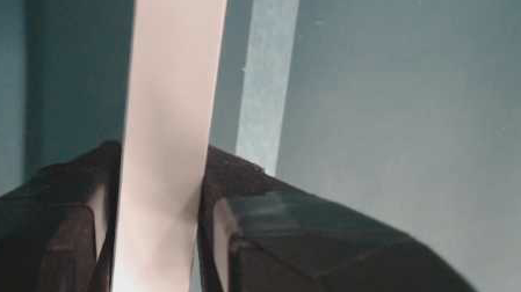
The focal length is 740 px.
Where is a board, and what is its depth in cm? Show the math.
Location: (187, 22)
Edges: (126, 105), (212, 115)
Span in pixels = √((212 - 126)² + (115 - 105)²) = 87 px
Actual span ≈ 1.5 cm
Depth = focal length · actual span / span in pixels = 740 · 1.5 / 87 = 12.8 cm
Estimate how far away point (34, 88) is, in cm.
20.3
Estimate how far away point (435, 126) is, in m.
0.207
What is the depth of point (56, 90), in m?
0.203
